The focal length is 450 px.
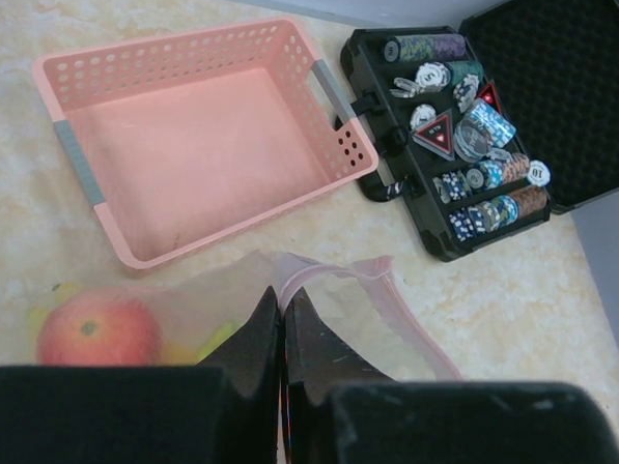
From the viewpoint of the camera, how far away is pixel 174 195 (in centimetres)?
47.3

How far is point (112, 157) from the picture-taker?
1.495ft

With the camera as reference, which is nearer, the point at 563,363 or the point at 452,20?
the point at 563,363

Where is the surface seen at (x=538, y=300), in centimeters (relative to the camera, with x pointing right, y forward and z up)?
(33.2, 66.4, -10.0)

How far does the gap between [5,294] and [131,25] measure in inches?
13.35

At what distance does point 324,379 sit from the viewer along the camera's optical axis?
0.076 meters

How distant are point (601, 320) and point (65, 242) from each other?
0.758m

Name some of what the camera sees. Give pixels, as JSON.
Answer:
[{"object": "bag", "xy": [228, 288]}, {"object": "red round fruit", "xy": [96, 331]}]

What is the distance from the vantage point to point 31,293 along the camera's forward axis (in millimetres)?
383

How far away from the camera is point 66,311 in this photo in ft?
1.246

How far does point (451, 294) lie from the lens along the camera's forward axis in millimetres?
595

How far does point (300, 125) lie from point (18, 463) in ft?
1.866

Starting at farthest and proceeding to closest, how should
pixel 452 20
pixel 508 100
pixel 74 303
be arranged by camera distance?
1. pixel 452 20
2. pixel 508 100
3. pixel 74 303

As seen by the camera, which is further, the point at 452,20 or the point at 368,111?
the point at 452,20

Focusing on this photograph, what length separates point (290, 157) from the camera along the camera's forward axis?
556mm

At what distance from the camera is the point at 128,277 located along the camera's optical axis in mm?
424

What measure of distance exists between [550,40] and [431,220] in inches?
14.16

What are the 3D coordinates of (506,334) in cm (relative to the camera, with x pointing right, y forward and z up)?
(26.5, 61.5, -13.8)
